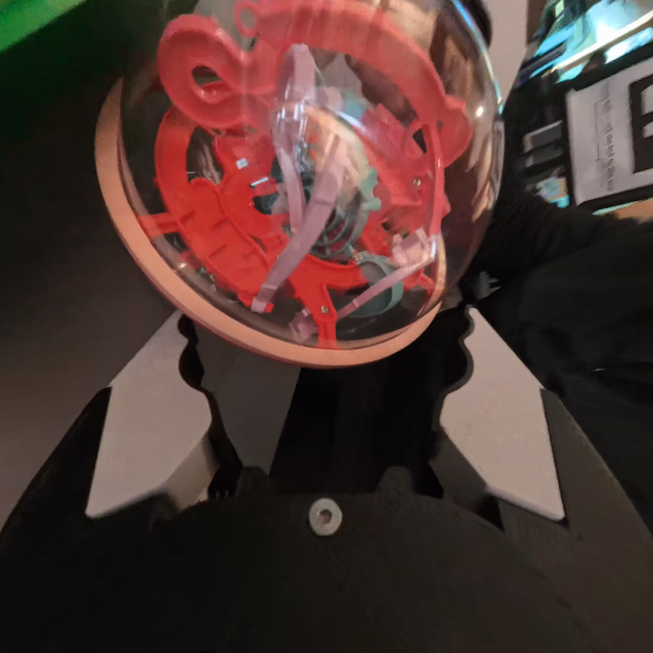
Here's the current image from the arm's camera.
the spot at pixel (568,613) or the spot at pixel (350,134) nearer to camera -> spot at pixel (568,613)
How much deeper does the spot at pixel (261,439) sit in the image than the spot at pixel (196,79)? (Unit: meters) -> 0.109
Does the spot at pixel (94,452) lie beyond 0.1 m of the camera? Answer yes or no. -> No
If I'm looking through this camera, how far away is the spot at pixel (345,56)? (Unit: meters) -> 0.082
